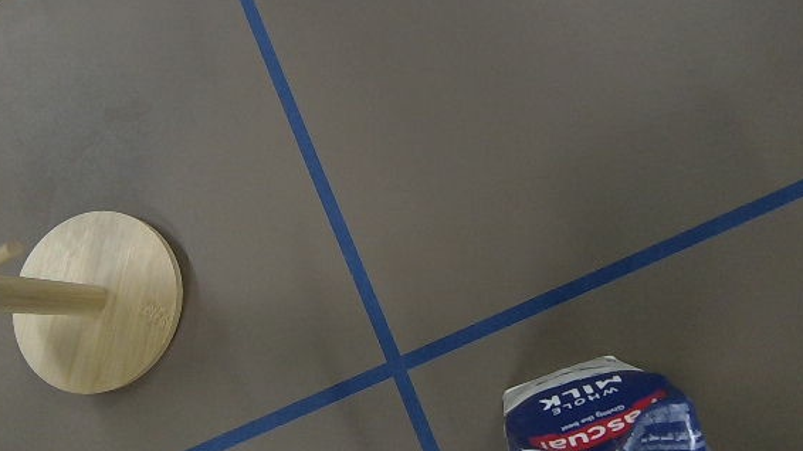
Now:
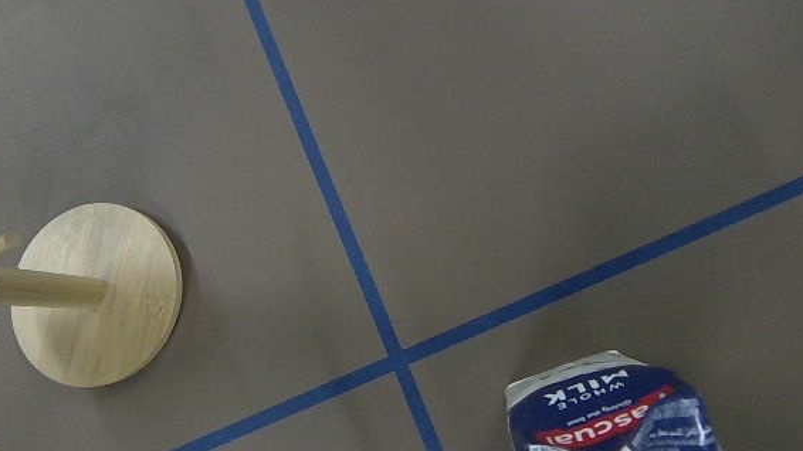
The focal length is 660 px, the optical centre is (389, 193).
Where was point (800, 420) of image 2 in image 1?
[796, 424]
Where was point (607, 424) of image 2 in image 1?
[601, 429]
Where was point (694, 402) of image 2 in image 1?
[685, 407]
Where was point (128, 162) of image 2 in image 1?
[129, 170]
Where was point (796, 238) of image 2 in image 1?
[790, 244]
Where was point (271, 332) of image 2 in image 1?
[271, 338]
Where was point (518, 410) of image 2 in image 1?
[513, 416]
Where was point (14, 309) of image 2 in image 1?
[16, 317]
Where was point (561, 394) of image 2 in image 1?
[555, 400]
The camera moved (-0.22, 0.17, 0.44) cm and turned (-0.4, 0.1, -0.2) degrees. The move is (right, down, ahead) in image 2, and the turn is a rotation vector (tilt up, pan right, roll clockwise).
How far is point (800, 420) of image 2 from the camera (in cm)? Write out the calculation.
In image 1: (796, 424)
Lens distortion: small
Without the rotation = (796, 424) rotated by (0.4, -0.1, 0.2) degrees = (793, 420)
Shift in x = 793 - 800 = -7 px, too small to triangulate
Depth by eye: about 38.8 cm
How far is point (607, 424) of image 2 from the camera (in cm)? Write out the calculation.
In image 1: (601, 429)
Lens distortion: small
Without the rotation = (601, 429) rotated by (0.4, -0.1, 0.2) degrees = (598, 424)
Shift in x = 598 - 607 = -9 px, too small to triangulate
Depth by eye: about 25.5 cm
